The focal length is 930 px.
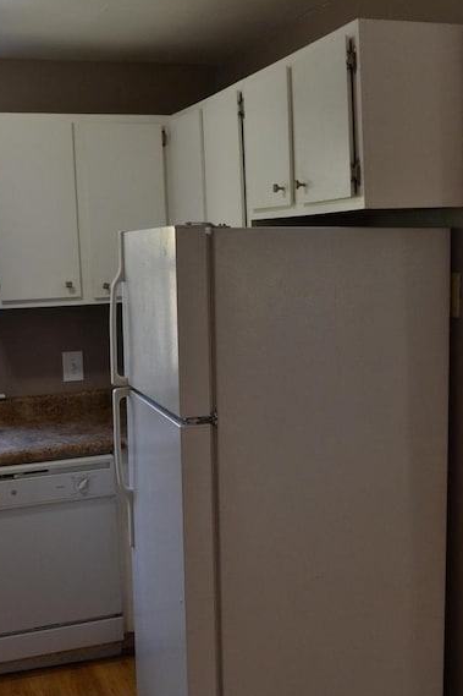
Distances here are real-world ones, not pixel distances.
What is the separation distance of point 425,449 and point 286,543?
0.45 metres

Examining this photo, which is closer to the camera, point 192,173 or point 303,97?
point 303,97

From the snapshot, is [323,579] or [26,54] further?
[26,54]

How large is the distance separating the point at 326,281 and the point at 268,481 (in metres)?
0.52

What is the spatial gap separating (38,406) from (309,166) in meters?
1.92

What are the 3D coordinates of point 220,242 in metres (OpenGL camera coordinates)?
(-0.03, 0.25, -2.24)

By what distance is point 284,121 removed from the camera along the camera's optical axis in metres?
2.74

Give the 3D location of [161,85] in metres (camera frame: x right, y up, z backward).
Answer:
(-0.31, 1.15, -4.09)

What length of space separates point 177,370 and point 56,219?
63.9 inches

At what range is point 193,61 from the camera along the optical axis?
404 centimetres

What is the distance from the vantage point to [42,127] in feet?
11.9

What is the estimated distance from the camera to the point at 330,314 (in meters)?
2.34

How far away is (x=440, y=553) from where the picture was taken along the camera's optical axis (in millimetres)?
2510

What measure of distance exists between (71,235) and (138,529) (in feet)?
4.52

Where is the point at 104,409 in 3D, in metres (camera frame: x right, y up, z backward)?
(-0.56, -0.27, -4.07)

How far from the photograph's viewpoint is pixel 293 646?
2406 mm

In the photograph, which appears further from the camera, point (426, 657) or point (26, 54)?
point (26, 54)

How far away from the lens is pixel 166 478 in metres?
2.43

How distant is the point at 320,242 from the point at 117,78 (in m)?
2.05

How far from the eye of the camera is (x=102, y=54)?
12.6 ft

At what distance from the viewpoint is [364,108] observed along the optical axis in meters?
2.28
